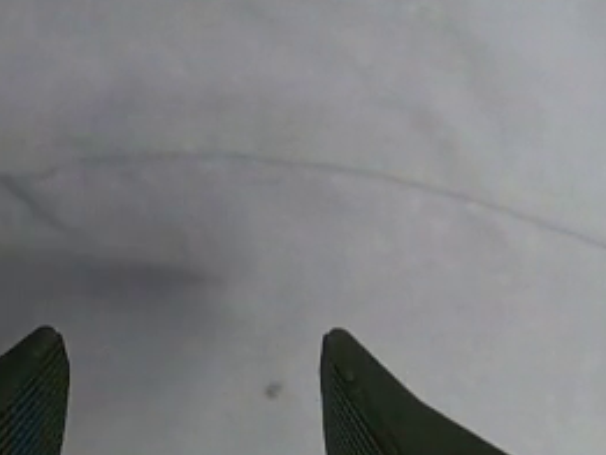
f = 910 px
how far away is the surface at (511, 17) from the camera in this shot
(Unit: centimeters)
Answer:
18.0 cm.
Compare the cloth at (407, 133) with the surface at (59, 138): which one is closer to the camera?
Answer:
The surface at (59, 138).
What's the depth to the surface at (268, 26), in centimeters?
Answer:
16.2 cm.
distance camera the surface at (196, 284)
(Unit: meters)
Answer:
0.171 m.
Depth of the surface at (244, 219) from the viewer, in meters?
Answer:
0.171 m.
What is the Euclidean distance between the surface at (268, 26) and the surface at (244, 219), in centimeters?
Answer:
3.6 cm.
